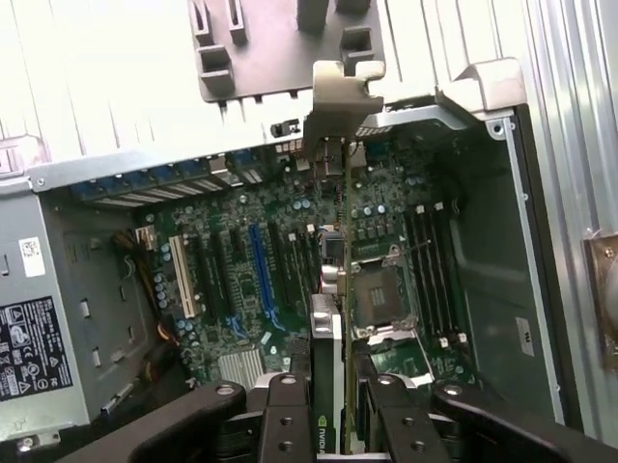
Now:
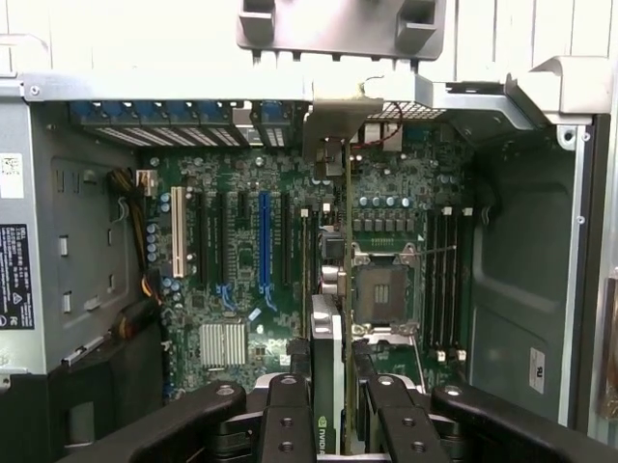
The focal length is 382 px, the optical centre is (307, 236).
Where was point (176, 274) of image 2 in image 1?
[187, 315]
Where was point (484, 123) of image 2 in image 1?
[429, 129]
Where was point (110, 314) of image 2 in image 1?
[135, 362]
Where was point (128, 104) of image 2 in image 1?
[119, 176]
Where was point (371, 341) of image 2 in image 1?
[374, 341]
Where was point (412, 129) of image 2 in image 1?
[373, 143]
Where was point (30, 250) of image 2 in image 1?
[58, 317]
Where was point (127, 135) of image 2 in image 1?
[122, 201]
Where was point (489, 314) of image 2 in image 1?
[478, 295]
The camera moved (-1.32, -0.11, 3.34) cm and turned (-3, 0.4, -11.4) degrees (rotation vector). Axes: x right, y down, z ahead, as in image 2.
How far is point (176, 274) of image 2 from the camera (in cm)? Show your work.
Match in image 1: (187, 315)
Lens distortion: small
Without the rotation = (187, 315) rotated by (3, -0.4, 11.4) degrees = (174, 269)
Shift in y = 269 - 274 = -5 px, too small to triangulate
Depth ≈ 35.7 cm
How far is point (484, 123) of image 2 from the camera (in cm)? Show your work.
Match in image 1: (429, 129)
Lens distortion: small
Without the rotation = (429, 129) rotated by (3, -0.4, 11.4) degrees = (449, 134)
Shift in x = 449 - 484 = -35 px
Pixels from centre = 449 - 307 = 142 px
Depth = (focal length × move right - pixels from centre × move ahead) / shift = (382 × (-1.32) - 142 × 3.34) / (-35) = (-504.24 - 474.28) / (-35) = -978.52 / (-35) = 28.0 cm
